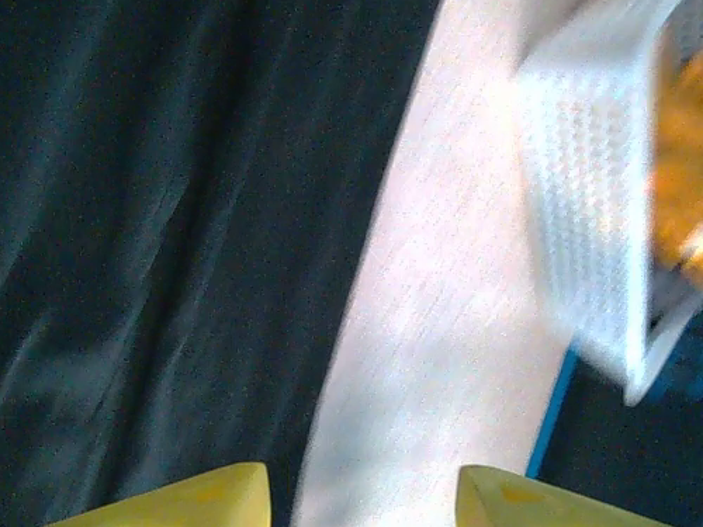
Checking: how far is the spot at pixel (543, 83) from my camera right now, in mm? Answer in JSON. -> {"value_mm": 389}
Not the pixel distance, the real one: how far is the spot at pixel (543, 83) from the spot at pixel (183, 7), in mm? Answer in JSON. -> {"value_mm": 264}
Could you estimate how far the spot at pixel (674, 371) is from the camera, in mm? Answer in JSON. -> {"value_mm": 610}
